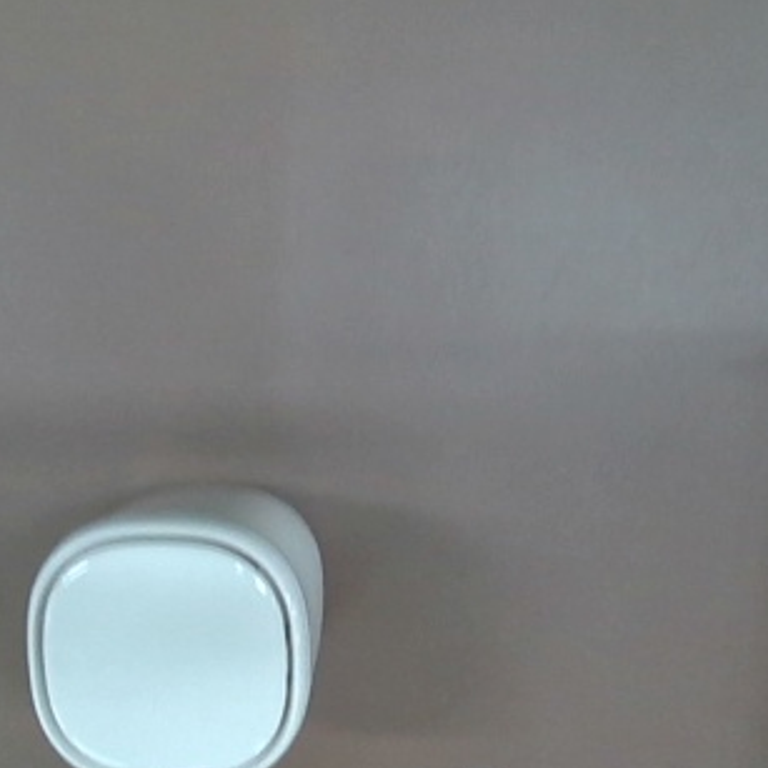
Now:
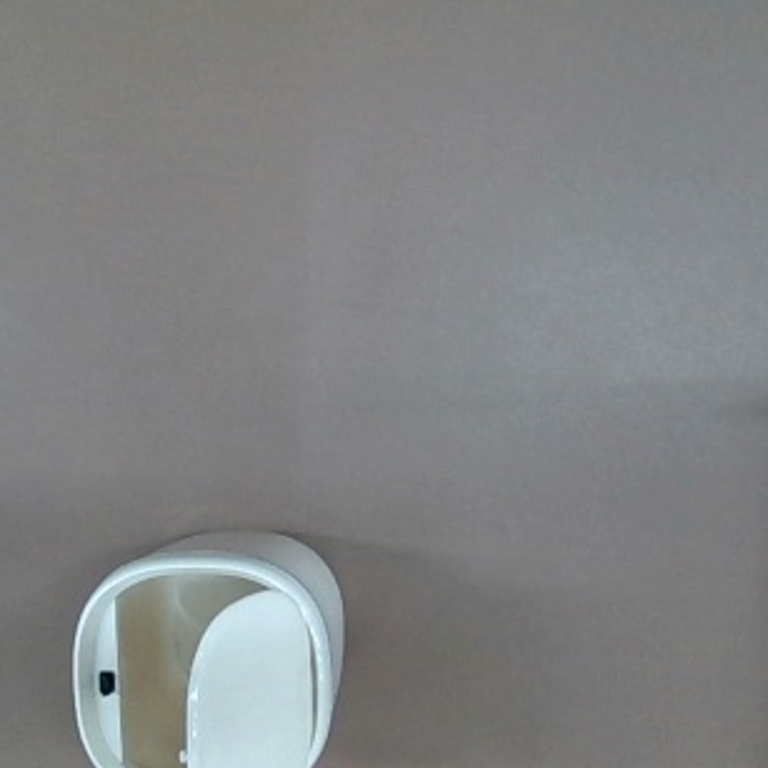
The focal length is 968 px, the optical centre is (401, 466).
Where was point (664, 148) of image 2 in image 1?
[682, 72]
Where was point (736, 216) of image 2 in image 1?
[758, 149]
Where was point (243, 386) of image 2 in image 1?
[218, 327]
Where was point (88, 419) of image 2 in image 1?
[49, 360]
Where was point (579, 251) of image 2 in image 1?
[585, 185]
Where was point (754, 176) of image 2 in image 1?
out of view
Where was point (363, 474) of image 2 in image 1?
[348, 424]
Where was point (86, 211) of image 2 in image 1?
[44, 131]
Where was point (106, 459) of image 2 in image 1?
[69, 404]
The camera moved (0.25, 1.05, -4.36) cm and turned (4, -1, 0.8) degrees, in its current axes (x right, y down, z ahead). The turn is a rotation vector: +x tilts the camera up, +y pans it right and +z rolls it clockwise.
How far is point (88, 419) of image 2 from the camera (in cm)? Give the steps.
Match in image 1: (49, 360)
Lens distortion: small
With the camera's turn undone = (49, 360) rotated by (-4, 1, -0.8) degrees = (69, 433)
Shift in x = 69 - 88 = -19 px
Pixels from centre = 69 - 401 = -332 px
Depth = (focal length × move right - pixels from centre × move ahead) / shift = (968 × 0.25 - (-332) × (-4.36)) / (-19) = (242 - 1447.52) / (-19) = -1205.52 / (-19) = 63.4 cm
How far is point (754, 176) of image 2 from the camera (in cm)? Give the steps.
Match in image 1: out of view, so can't triangulate
Depth by eye ≈ 59.5 cm
